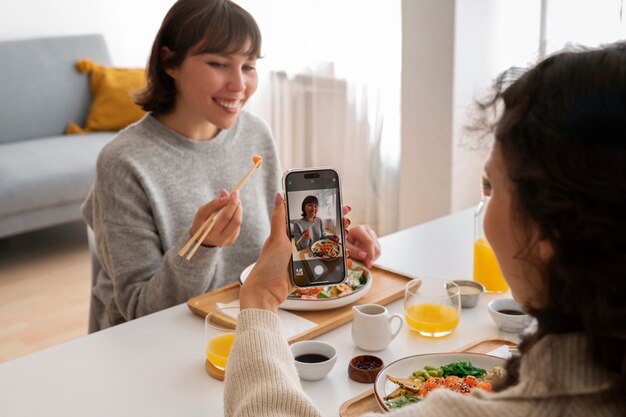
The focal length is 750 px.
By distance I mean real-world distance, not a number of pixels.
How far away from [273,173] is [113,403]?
3.29 feet

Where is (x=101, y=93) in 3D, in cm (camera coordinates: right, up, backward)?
(-122, 66, -432)

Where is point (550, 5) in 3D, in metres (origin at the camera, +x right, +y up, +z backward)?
(0.96, 0.82, -3.01)

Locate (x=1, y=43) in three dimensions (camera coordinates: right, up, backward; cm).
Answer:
(-174, 92, -417)

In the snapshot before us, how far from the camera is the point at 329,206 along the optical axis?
4.25 ft

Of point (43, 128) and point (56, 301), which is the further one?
point (43, 128)

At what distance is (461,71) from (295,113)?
1.41 meters

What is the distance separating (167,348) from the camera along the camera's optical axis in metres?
1.34

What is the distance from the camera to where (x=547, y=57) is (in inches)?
27.8

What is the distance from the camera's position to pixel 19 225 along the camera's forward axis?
144 inches

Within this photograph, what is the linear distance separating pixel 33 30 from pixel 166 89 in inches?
116

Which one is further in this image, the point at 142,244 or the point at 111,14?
the point at 111,14

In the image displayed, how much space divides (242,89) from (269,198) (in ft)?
1.13

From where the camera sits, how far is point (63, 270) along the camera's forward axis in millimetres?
3652

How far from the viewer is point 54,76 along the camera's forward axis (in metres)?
4.31

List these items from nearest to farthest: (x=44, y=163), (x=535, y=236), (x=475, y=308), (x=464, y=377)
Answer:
(x=535, y=236) < (x=464, y=377) < (x=475, y=308) < (x=44, y=163)

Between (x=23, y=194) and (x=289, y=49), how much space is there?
1639 mm

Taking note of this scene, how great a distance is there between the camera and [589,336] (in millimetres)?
690

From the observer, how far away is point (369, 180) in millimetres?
3879

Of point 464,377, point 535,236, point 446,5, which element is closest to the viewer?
point 535,236

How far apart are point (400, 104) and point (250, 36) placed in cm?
172

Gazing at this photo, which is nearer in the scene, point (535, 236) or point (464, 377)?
point (535, 236)

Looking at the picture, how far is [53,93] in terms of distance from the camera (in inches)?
169
